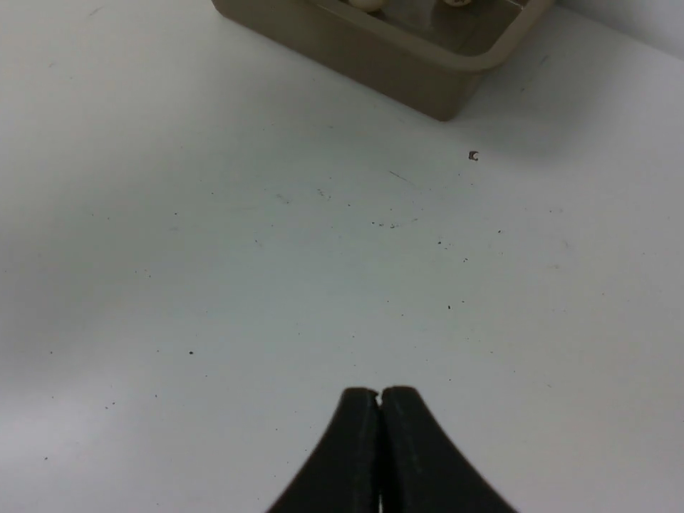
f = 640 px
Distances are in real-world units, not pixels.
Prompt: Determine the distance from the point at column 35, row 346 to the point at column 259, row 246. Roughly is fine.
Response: Around 163 millimeters

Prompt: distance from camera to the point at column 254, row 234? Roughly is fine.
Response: Around 481 millimeters

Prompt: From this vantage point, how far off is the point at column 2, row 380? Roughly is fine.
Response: Around 423 millimeters

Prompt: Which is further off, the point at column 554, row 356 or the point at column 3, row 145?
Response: The point at column 3, row 145

